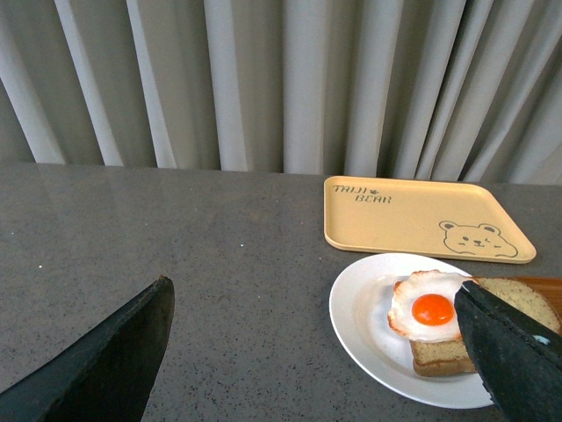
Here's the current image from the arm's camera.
In this image, the depth of the plate at (364, 316) is roughly 40 cm.
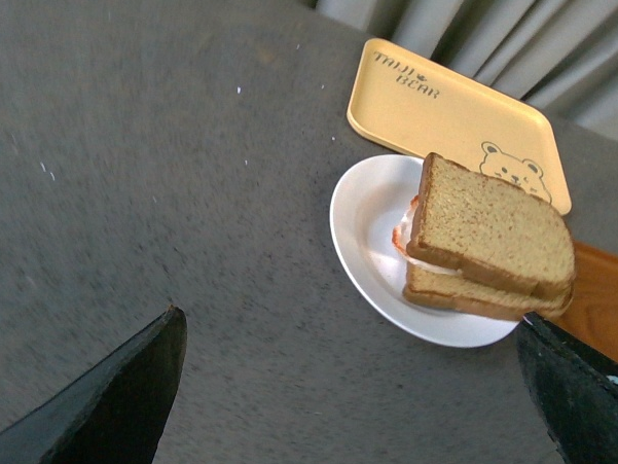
In this image, the depth of the plate at (367, 224) is roughly 38 cm.
